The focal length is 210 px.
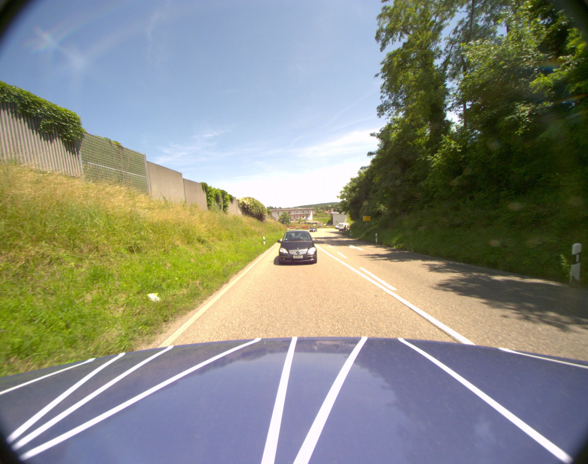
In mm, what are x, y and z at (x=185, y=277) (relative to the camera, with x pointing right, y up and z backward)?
(-3300, -1297, -6234)

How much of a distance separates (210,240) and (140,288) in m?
7.93

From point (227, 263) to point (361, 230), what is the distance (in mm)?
26228

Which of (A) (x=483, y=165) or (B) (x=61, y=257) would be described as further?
(A) (x=483, y=165)

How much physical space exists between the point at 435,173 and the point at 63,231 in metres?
17.3

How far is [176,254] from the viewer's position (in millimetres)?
7872

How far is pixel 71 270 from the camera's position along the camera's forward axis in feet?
13.8

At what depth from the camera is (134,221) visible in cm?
672

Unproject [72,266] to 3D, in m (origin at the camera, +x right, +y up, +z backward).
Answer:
(-4.67, -0.68, -4.33)

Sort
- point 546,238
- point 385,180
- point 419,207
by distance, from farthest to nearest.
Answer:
point 385,180
point 419,207
point 546,238

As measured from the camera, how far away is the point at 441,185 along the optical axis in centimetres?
1307

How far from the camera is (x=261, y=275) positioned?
7.90 metres

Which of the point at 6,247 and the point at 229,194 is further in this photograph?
the point at 229,194

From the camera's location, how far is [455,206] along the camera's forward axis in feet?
44.2

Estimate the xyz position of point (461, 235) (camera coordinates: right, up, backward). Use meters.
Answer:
(8.75, -0.04, -10.86)

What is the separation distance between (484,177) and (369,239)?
45.7 feet

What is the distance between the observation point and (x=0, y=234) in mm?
3449

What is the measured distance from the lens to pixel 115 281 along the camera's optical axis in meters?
4.62

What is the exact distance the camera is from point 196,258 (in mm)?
8724

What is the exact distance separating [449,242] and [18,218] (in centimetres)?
1552

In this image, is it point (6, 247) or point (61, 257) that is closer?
point (6, 247)

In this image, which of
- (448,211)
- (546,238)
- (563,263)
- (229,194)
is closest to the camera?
(563,263)

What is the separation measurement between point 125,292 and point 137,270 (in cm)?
132
